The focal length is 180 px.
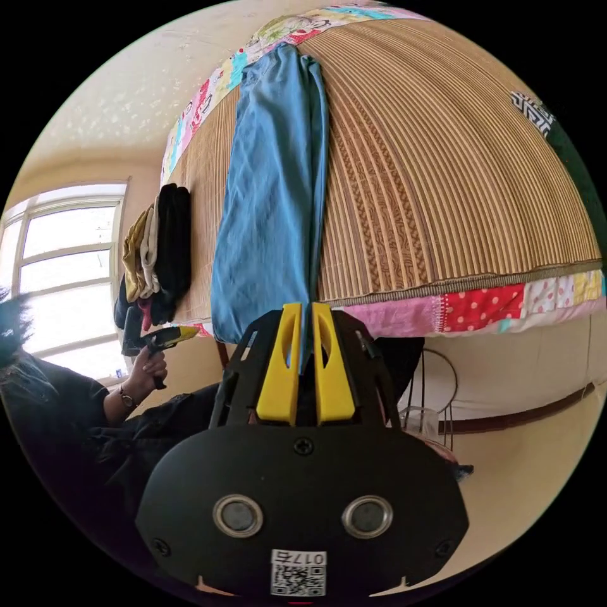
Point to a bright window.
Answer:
(63, 265)

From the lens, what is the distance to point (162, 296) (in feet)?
1.83

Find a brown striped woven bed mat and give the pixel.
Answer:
(455, 177)
